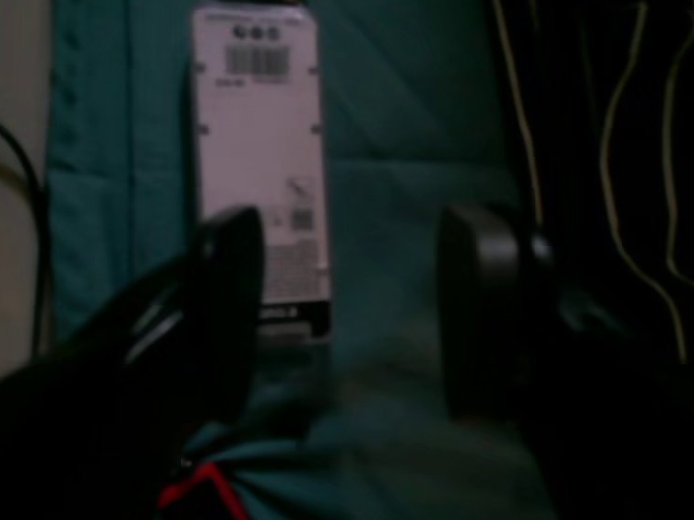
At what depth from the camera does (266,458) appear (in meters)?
0.193

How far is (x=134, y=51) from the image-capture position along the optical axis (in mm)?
198

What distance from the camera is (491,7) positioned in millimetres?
231

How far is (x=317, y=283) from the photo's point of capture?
18.9 cm

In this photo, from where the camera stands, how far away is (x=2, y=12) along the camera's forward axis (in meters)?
0.196

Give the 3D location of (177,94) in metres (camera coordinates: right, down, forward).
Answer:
(-0.065, -0.064, 0.200)

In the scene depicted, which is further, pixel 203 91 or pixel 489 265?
pixel 203 91

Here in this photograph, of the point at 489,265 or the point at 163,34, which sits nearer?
the point at 489,265

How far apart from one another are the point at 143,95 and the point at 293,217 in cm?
7.4

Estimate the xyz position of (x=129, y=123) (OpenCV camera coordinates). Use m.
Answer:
(-0.081, -0.051, 0.195)

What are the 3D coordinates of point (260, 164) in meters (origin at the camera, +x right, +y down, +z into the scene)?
(-0.032, -0.035, 0.189)

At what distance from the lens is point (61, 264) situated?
0.565 feet

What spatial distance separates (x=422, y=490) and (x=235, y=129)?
0.161 meters

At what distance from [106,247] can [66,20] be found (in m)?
0.086

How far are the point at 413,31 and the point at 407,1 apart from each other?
0.54 inches

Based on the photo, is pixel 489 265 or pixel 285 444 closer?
pixel 489 265

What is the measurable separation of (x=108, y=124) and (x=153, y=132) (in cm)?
1.5

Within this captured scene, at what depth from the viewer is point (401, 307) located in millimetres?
210

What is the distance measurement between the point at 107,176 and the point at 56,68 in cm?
4.2

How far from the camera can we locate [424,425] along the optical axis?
0.206 metres

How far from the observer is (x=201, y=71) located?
189 mm
